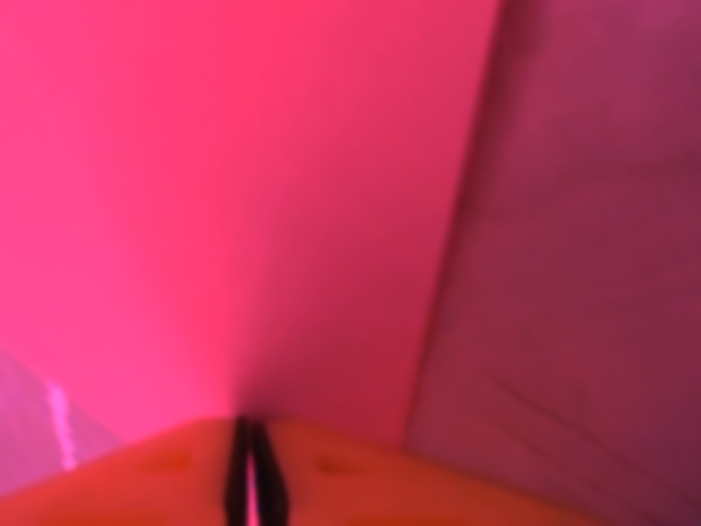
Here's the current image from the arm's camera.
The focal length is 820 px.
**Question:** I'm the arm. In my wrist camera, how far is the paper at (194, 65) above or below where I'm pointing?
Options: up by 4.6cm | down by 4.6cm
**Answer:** up by 4.6cm

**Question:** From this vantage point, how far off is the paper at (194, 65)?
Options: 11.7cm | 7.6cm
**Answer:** 7.6cm

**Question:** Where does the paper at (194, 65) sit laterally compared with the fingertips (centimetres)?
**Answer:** left by 0.6cm

